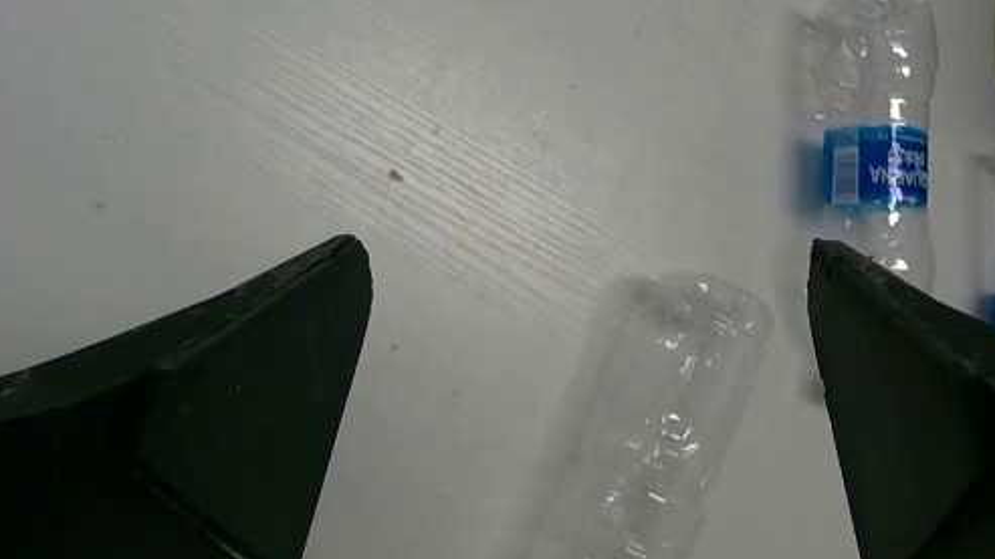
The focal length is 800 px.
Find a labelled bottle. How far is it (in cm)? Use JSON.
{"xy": [874, 59], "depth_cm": 46.3}
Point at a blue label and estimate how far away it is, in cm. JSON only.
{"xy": [874, 164], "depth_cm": 42.5}
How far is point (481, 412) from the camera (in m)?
0.375
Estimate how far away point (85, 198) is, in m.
0.322
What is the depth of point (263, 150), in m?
0.352
